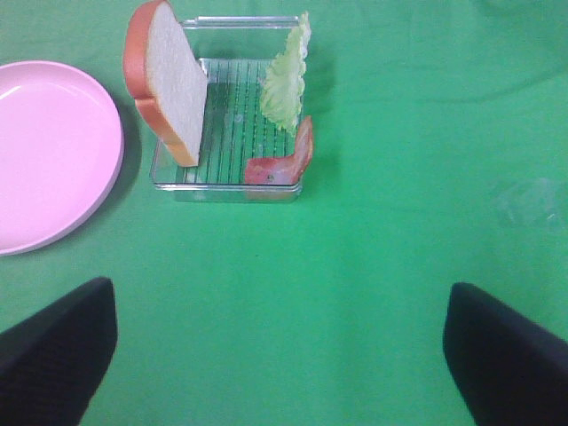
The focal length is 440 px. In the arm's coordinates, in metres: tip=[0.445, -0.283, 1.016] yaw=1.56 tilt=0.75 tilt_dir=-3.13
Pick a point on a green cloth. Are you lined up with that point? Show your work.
Green cloth: at (296, 312)
Spot straight below the gripper: (282, 355)
Offset right in the picture ≈ 0.013 m
Offset up in the picture ≈ 0.034 m
Picture right, in the arm's axes = (cos(yaw), sin(yaw)) = (cos(1.56), sin(1.56)) = (0.011, 1.000)
Picture up, in the arm's axes = (-sin(yaw), cos(yaw)) = (-1.000, 0.011)
Move = offset right × picture right + offset up × picture up = 0.013 × (0.011, 1.000) + 0.034 × (-1.000, 0.011) = (-0.034, 0.013) m
New position = tip + move = (0.445, -0.283) + (-0.034, 0.013) = (0.411, -0.270) m
Length of the move = √((-0.034)² + 0.013²) = 0.036 m
Lined up (within 0.02 m)? 0.036 ≥ 0.02, so no
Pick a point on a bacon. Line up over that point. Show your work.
Bacon: at (269, 170)
Spot straight below the gripper: (282, 355)
Offset right in the picture ≈ -0.013 m
Offset up in the picture ≈ 0.168 m
Picture right, in the arm's axes = (cos(yaw), sin(yaw)) = (cos(1.56), sin(1.56)) = (0.011, 1.000)
Picture up, in the arm's axes = (-sin(yaw), cos(yaw)) = (-1.000, 0.011)
Move = offset right × picture right + offset up × picture up = -0.013 × (0.011, 1.000) + 0.168 × (-1.000, 0.011) = (-0.168, -0.011) m
New position = tip + move = (0.445, -0.283) + (-0.168, -0.011) = (0.277, -0.294) m
Length of the move = √((-0.168)² + (-0.011)²) = 0.168 m
Lined up to begin with (within 0.02 m)? 0.168 ≥ 0.02, so no
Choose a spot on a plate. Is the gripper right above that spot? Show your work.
Plate: at (62, 144)
Spot straight below the gripper: (282, 355)
Offset right in the picture ≈ -0.221 m
Offset up in the picture ≈ 0.202 m
Picture right, in the arm's axes = (cos(yaw), sin(yaw)) = (cos(1.56), sin(1.56)) = (0.011, 1.000)
Picture up, in the arm's axes = (-sin(yaw), cos(yaw)) = (-1.000, 0.011)
Move = offset right × picture right + offset up × picture up = -0.221 × (0.011, 1.000) + 0.202 × (-1.000, 0.011) = (-0.204, -0.219) m
New position = tip + move = (0.445, -0.283) + (-0.204, -0.219) = (0.241, -0.502) m
Length of the move = √((-0.204)² + (-0.219)²) = 0.299 m
Lined up (within 0.02 m)? 0.299 ≥ 0.02, so no
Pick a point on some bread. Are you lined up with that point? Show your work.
Bread: at (166, 80)
Spot straight below the gripper: (282, 355)
Offset right in the picture ≈ -0.096 m
Offset up in the picture ≈ 0.211 m
Picture right, in the arm's axes = (cos(yaw), sin(yaw)) = (cos(1.56), sin(1.56)) = (0.011, 1.000)
Picture up, in the arm's axes = (-sin(yaw), cos(yaw)) = (-1.000, 0.011)
Move = offset right × picture right + offset up × picture up = -0.096 × (0.011, 1.000) + 0.211 × (-1.000, 0.011) = (-0.212, -0.094) m
New position = tip + move = (0.445, -0.283) + (-0.212, -0.094) = (0.233, -0.377) m
Length of the move = √((-0.212)² + (-0.094)²) = 0.232 m
Lined up (within 0.02 m)? 0.232 ≥ 0.02, so no
